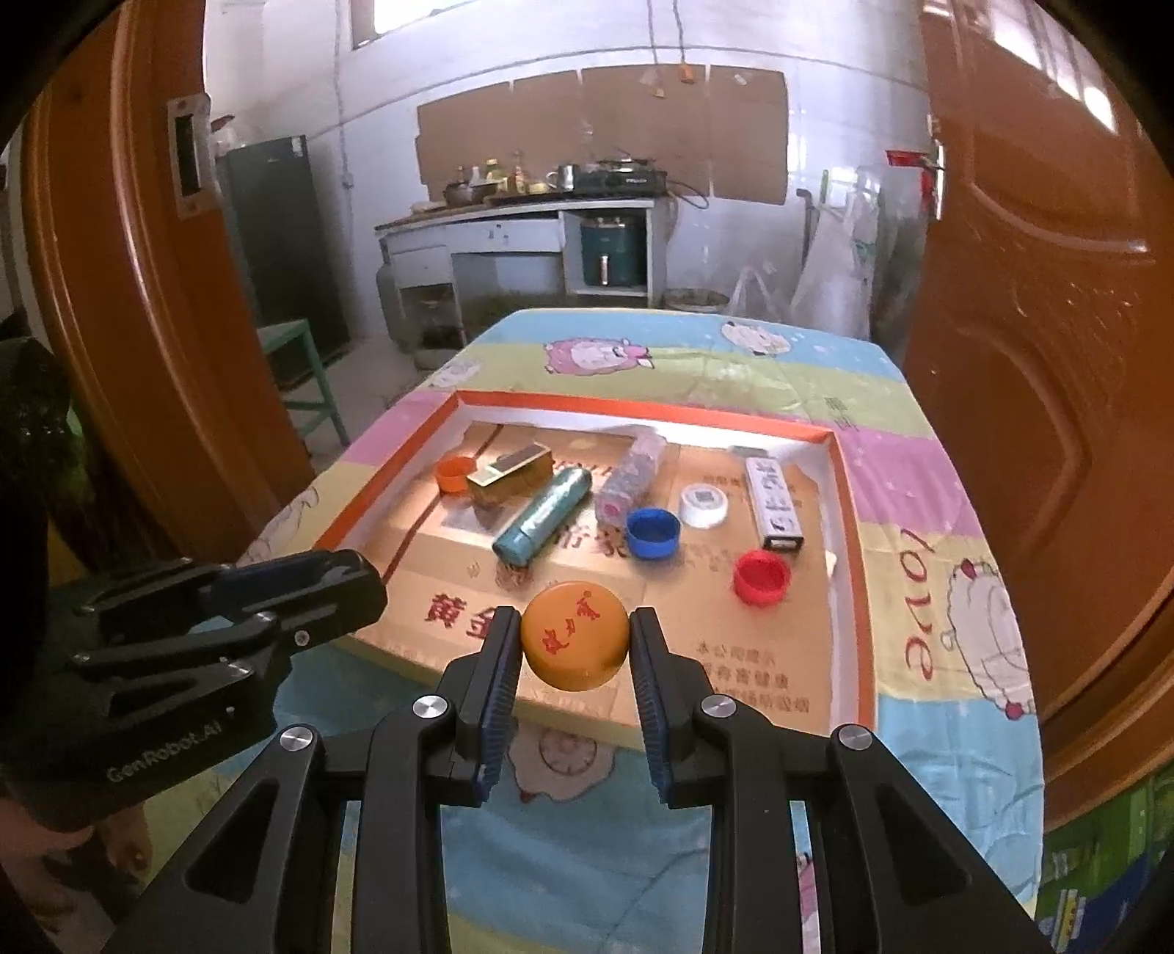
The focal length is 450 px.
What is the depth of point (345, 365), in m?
2.305
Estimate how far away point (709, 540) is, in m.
0.254
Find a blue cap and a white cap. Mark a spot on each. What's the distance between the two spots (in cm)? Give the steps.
Blue cap: pixel (654, 531), depth ≈ 25.7 cm
White cap: pixel (703, 505), depth ≈ 26.0 cm
Offset in the image plane ≈ 3.4 cm
Depth offset = 26.0 - 25.7 = 0.3 cm
Distance = √(offset in the image plane² + depth offset²) = √(3.4² + 0.3²) = 3.4 cm
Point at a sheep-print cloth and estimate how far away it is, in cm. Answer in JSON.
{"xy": [572, 856], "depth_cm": 13.9}
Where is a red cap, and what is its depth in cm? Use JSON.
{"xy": [760, 574], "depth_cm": 22.7}
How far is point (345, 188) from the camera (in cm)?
194.8
